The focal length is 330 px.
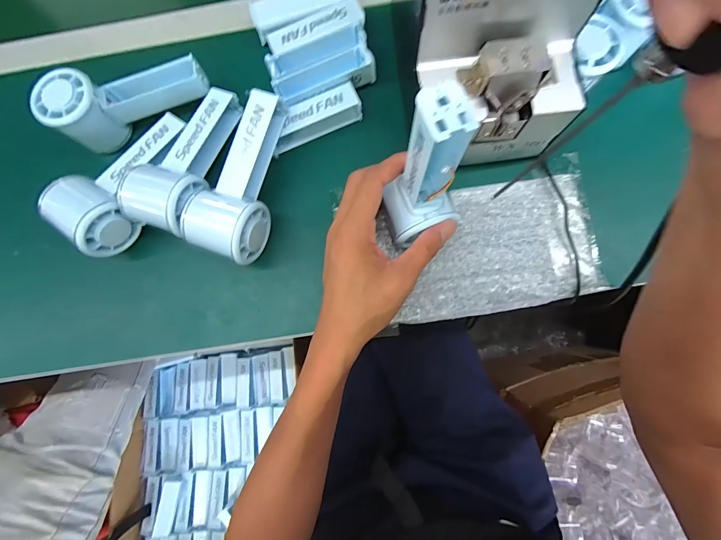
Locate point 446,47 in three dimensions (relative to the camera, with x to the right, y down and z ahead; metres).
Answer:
(0.068, -0.176, 0.257)

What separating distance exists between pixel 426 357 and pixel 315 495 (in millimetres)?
202

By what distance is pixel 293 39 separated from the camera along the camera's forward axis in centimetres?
33.8

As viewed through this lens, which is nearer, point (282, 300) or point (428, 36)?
point (428, 36)

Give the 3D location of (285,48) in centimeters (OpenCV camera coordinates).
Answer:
(-7.7, -22.8, 33.6)

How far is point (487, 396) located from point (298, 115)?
0.39 metres

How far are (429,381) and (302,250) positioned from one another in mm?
242

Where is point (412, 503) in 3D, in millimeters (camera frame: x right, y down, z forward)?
(57, 258, 360)

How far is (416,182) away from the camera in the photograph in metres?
0.26

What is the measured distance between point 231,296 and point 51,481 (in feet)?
1.48

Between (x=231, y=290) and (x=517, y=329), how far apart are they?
37.20 inches

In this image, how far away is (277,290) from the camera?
31.9cm

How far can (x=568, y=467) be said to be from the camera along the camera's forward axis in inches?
20.45

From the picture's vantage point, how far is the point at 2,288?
33.4cm

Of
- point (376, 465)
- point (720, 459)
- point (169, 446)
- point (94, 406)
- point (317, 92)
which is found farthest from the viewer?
point (169, 446)

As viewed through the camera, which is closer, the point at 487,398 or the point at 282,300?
the point at 282,300

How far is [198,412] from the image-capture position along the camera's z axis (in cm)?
68.5

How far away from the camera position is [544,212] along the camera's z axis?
1.031 feet

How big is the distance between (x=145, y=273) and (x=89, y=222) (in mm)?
73

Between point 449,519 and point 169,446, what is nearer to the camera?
point 449,519

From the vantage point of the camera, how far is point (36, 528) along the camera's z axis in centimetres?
45.8

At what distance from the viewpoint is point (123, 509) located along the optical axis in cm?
61.2

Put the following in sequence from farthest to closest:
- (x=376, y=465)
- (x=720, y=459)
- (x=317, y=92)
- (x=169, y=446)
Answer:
1. (x=169, y=446)
2. (x=376, y=465)
3. (x=317, y=92)
4. (x=720, y=459)
